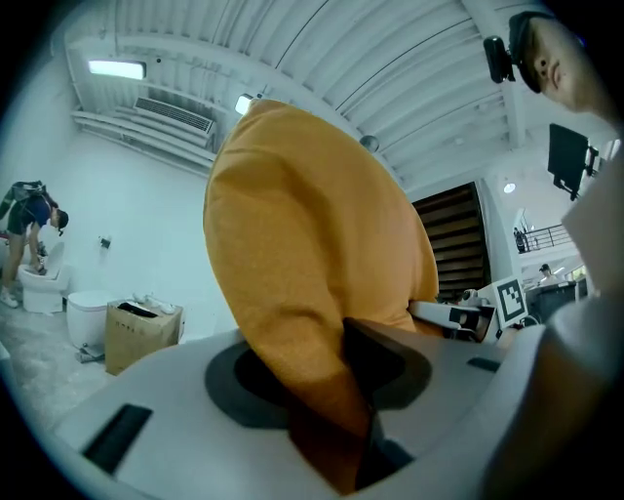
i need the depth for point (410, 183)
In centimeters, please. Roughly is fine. about 182 centimeters
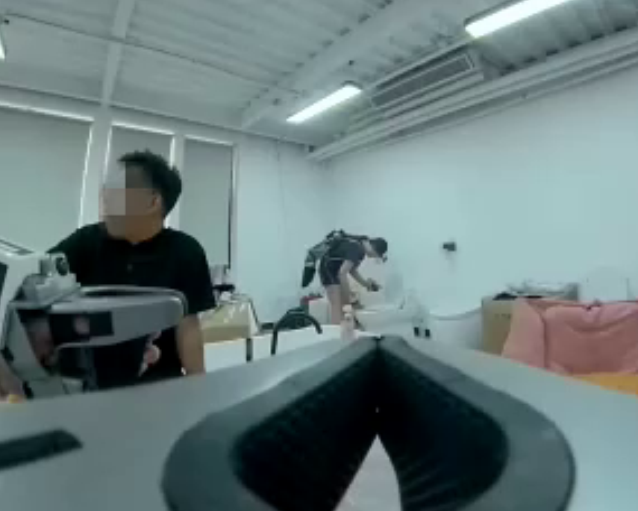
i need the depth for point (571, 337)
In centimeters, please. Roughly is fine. about 105 centimeters
